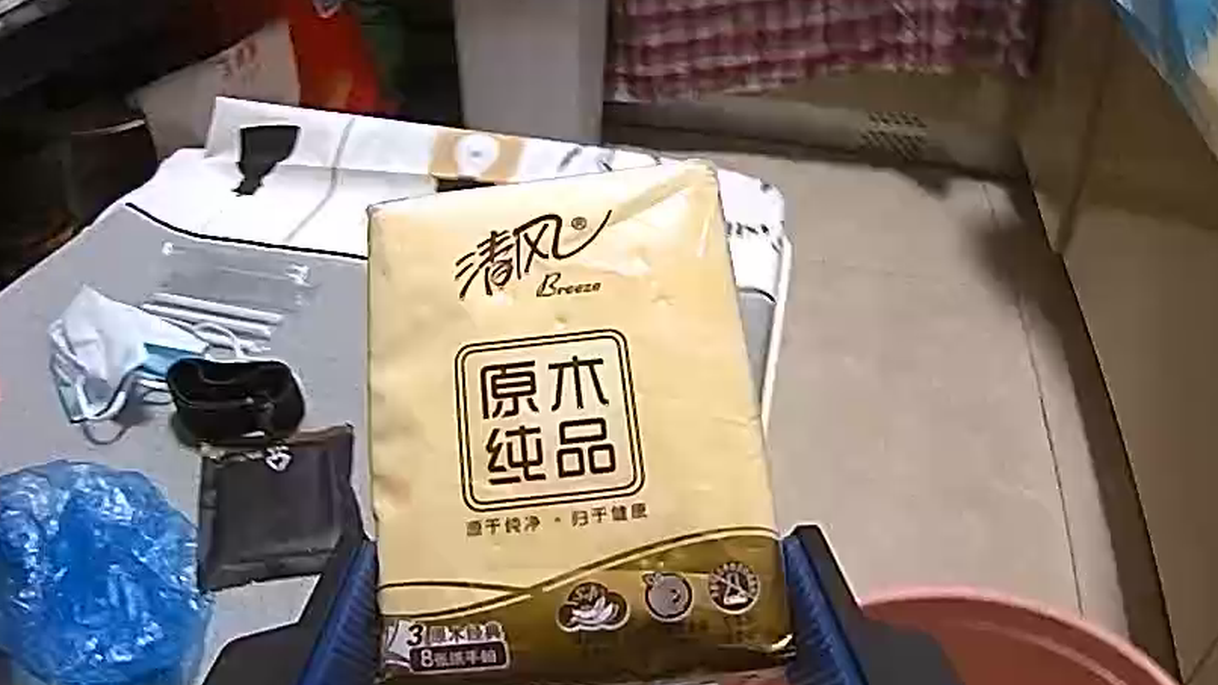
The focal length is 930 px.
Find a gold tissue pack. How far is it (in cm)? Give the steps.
Location: (565, 413)
Edge pixels: (368, 446), (760, 416)
Size in pixels = √((760 - 368)² + (446 - 416)²) = 393 px
Physical size ≈ 5.2 cm
Depth = focal length × physical size / size in pixels = 930 × 5.2 / 393 = 12.3 cm
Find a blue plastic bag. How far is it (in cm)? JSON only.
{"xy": [89, 564], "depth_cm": 31.1}
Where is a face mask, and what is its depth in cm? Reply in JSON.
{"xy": [105, 345], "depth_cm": 42.3}
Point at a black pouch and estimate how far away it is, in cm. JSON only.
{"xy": [278, 504], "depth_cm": 37.6}
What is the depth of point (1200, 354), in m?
0.581
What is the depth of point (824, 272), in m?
1.138
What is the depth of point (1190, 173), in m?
0.627
